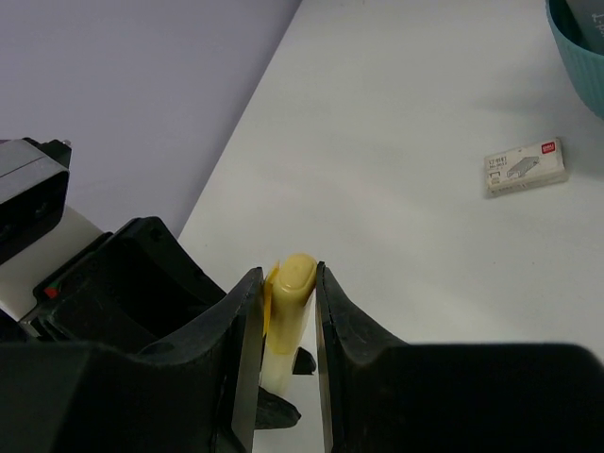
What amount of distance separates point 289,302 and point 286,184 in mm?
372

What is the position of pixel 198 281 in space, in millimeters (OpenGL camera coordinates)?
(-57, -29, -203)

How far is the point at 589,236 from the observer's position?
9.55 inches

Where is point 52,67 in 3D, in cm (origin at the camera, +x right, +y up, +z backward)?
(-35.3, 22.7, -51.8)

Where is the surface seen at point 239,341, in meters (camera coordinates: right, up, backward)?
(-0.015, -0.027, -0.088)

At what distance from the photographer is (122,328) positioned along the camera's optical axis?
0.553ft

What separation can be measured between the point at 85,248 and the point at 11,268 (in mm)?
32

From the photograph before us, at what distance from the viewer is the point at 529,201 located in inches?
10.87

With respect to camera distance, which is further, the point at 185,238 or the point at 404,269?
the point at 185,238

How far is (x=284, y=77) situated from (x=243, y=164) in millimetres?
157

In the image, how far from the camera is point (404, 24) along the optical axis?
44.5 centimetres

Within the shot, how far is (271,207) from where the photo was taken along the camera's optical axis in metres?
0.50

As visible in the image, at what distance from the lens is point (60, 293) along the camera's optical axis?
0.532 feet

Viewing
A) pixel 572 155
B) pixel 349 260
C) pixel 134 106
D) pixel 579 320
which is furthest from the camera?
pixel 134 106

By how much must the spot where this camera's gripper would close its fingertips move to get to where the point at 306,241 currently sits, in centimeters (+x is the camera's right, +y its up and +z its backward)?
(0.8, 0.5, -28.2)

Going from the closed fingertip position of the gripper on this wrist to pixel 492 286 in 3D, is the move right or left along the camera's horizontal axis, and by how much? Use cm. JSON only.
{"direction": "right", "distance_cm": 14.4}

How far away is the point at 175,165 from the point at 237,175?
13.9 centimetres

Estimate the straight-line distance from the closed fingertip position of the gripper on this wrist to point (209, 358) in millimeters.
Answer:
84

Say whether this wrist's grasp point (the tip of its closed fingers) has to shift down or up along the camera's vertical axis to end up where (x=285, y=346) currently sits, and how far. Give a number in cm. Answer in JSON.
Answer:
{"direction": "down", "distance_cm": 3.2}

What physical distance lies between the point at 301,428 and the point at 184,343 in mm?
315

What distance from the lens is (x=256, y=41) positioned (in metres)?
0.67

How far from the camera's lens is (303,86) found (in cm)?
55.4

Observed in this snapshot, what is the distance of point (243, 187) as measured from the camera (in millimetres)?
575

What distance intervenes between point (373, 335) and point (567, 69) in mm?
245

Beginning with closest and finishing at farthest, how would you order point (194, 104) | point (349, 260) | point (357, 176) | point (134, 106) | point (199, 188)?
point (349, 260) → point (357, 176) → point (134, 106) → point (194, 104) → point (199, 188)

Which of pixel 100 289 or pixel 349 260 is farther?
pixel 349 260

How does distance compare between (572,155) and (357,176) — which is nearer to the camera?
(572,155)
